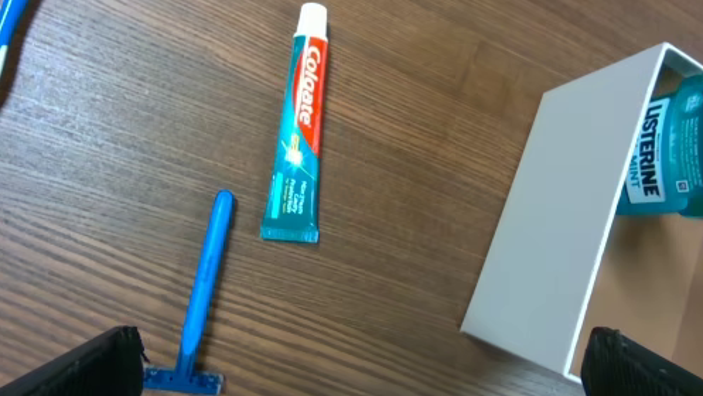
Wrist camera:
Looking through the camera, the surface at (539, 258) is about 10.1 inches away.
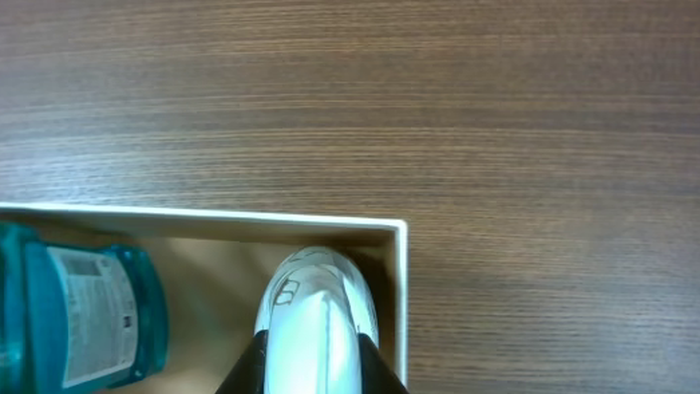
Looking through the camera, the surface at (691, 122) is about 11.3 inches away.
